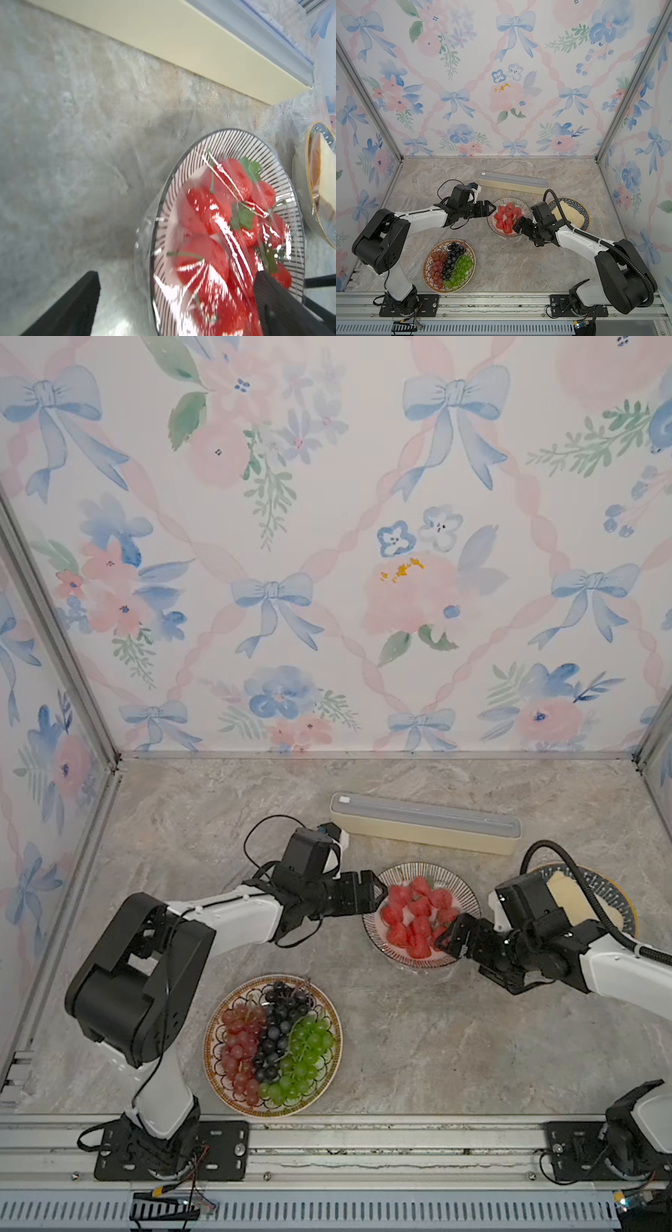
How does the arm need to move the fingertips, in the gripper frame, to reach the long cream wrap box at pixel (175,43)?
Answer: left by 0.3 centimeters / up by 10.7 centimeters / forward by 12.9 centimeters
